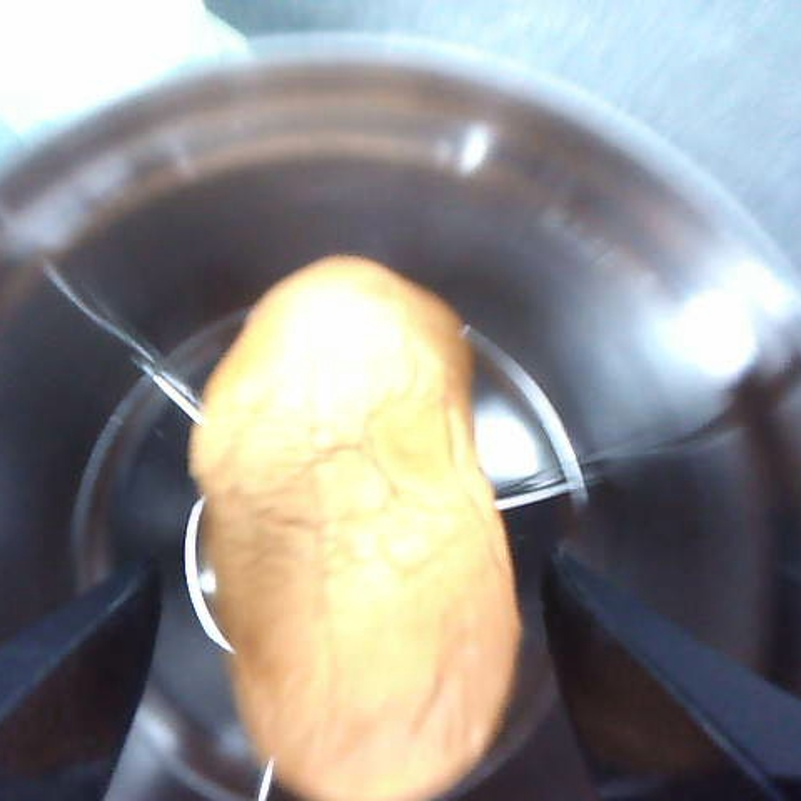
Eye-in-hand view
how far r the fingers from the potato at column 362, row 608 15 mm.
